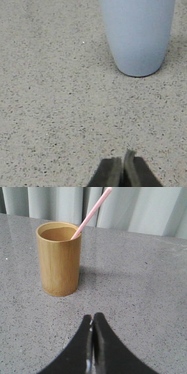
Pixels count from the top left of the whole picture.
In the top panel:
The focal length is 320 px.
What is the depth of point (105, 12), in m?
0.31
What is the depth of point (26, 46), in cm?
41.8
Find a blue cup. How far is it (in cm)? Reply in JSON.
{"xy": [137, 16], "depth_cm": 29.5}
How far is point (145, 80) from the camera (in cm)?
35.6
